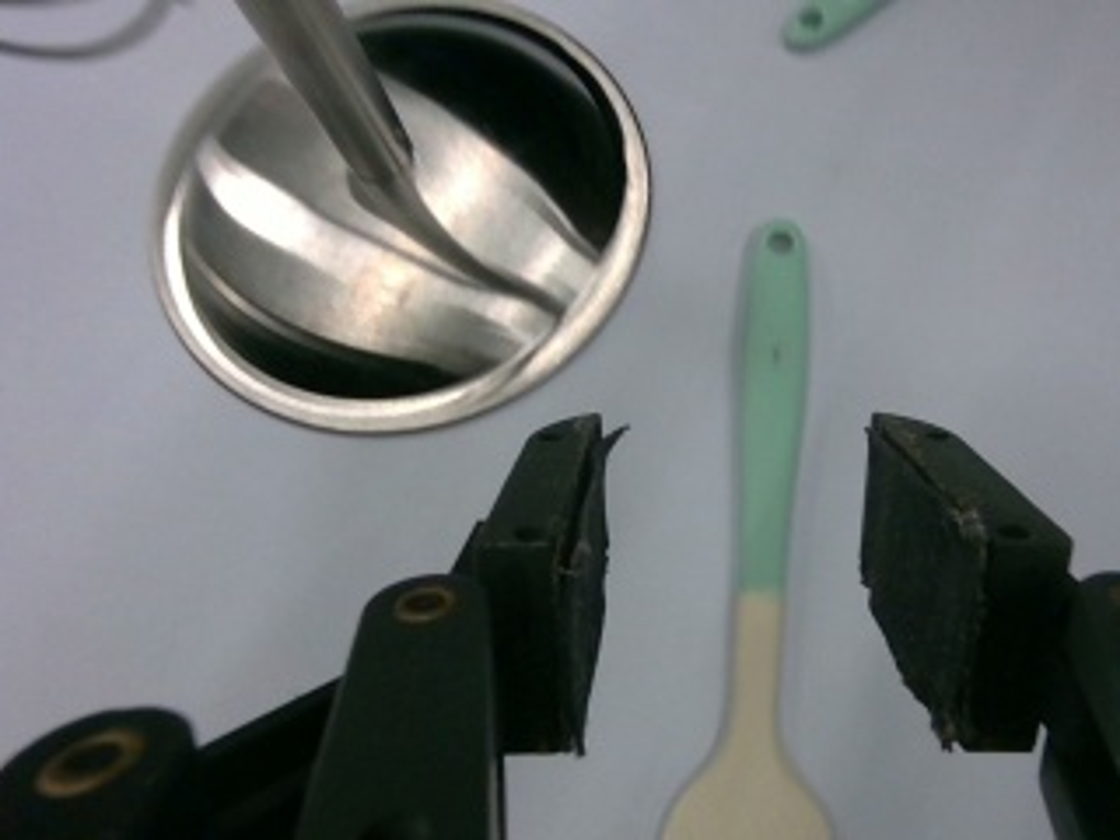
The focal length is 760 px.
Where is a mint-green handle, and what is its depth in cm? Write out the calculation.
Location: (775, 316)
Edges: (768, 590), (778, 223)
Size in the image = sqrt((778 - 768)**2 + (590 - 223)**2) = 367 px
True size ~ 10.3 cm
Distance from the camera = focal length * true size / size in the image = 760 * 10.3 / 367 = 21.3 cm
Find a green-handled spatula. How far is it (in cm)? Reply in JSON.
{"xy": [743, 799], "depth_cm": 17.7}
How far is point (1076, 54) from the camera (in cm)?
23.8
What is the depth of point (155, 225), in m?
0.220
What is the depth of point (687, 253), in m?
0.219
